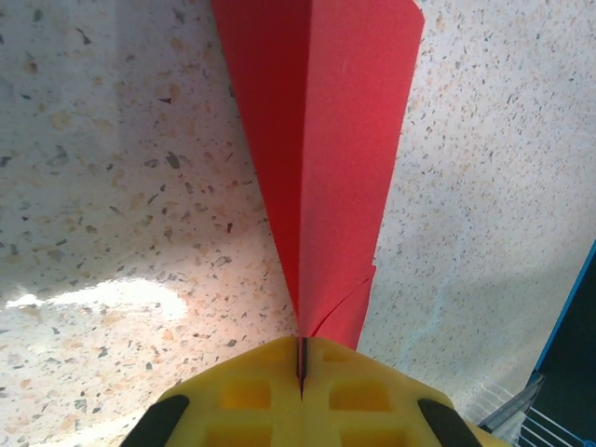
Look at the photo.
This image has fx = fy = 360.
Query: What's the forward offset of the red paper @ <321, 69> from the fingertips along the tool axis?
Result: 1.6 in
Query: Side offset from my fingertips to the red paper @ <321, 69>?
Result: Right: 0.2 in
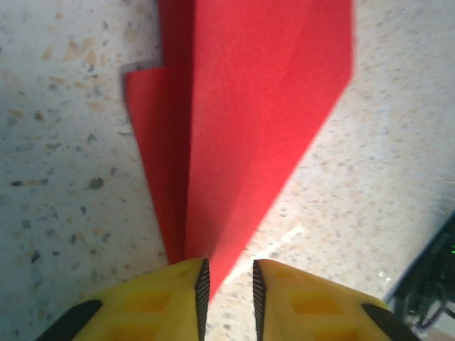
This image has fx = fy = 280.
Query: What's the forward offset of the red paper @ <240, 99> from the fingertips along the tool axis?
Result: 1.2 in
Query: Side offset from my fingertips to the red paper @ <240, 99>?
Result: Right: 0.1 in
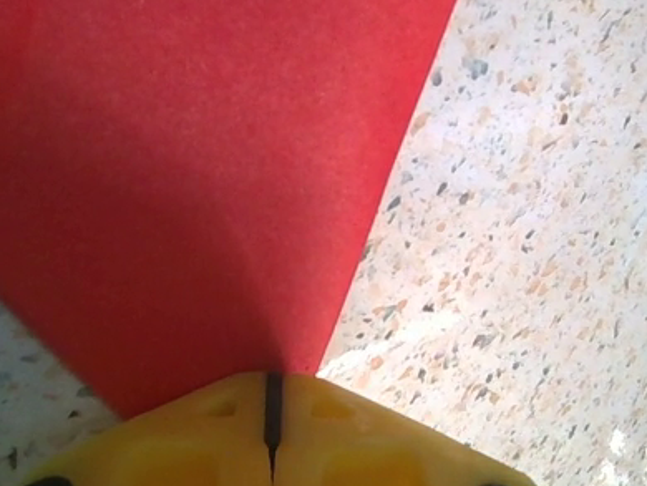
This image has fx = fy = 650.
Query: Side offset from my fingertips to the red sheet @ <145, 121>?
Result: Left: 0.5 in
